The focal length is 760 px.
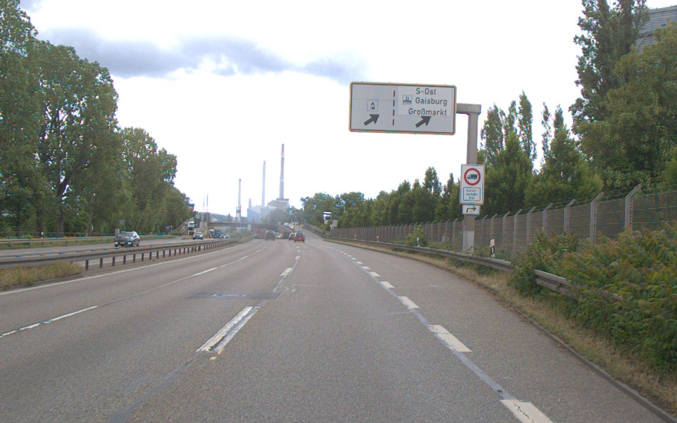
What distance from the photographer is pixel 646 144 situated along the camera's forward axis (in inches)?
1807

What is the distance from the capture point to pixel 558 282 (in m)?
14.4

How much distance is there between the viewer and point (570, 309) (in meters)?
12.4

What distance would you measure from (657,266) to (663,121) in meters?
40.7

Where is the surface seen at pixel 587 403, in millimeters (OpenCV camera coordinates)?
(2286, 1682, 6816)

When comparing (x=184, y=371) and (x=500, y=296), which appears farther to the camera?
(x=500, y=296)

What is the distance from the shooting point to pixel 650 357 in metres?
8.00

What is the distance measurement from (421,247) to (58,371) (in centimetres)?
4089

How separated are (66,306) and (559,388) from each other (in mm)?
11714

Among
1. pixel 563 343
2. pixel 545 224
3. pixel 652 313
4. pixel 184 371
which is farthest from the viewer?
pixel 545 224

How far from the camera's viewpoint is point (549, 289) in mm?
15045

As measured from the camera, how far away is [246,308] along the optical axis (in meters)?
15.6

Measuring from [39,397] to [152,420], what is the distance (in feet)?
5.37

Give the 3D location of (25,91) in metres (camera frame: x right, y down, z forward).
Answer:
(-28.52, -10.42, 70.45)

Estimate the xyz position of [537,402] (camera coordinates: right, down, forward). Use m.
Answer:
(1.83, 1.66, 6.81)

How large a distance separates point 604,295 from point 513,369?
2.32m

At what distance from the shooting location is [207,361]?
9.18 m

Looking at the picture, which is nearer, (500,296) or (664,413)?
(664,413)

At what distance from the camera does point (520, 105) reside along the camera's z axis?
73.6 meters

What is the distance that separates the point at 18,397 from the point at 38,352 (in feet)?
9.32

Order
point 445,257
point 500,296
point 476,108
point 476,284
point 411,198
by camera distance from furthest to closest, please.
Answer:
point 411,198 > point 445,257 > point 476,108 > point 476,284 > point 500,296

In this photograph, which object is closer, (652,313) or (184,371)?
(652,313)

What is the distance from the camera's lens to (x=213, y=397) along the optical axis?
7.13 meters
